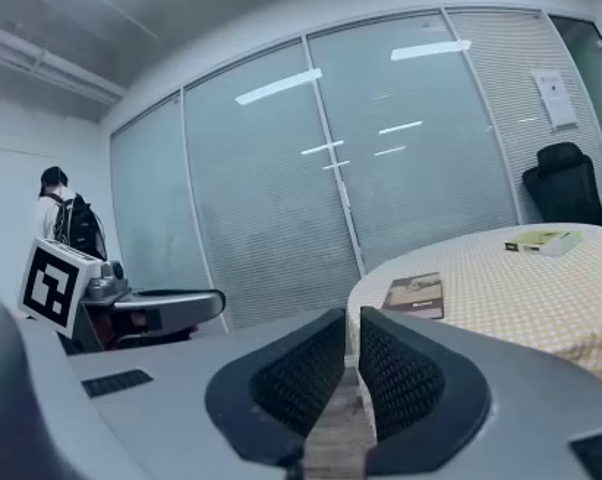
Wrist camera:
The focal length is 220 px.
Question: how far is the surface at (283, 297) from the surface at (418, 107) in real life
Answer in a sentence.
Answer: In the real scene, the surface at (418, 107) and the surface at (283, 297) are separated by 1.53m, point to point.

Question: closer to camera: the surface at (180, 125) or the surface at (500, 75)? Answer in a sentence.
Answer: In the comparison between the surface at (180, 125) and the surface at (500, 75), the closer to the camera is the surface at (500, 75).

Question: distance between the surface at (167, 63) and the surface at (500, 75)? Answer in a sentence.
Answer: The Euclidean distance from the surface at (167, 63) to the surface at (500, 75) measures 2.75m.

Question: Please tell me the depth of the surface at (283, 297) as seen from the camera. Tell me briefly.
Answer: The camera depth at the surface at (283, 297) is 1.52m.

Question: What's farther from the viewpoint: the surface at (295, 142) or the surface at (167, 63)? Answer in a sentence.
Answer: Between the surface at (295, 142) and the surface at (167, 63), the object deeper in the scene is the surface at (167, 63).

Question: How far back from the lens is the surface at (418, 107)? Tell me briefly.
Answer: Measured from the camera, the surface at (418, 107) is 1.09m away.

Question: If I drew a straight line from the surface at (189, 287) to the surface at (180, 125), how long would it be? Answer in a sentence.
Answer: Taking depth into account, the surface at (189, 287) and the surface at (180, 125) are 1.27m apart.

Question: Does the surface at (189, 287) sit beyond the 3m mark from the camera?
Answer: No.

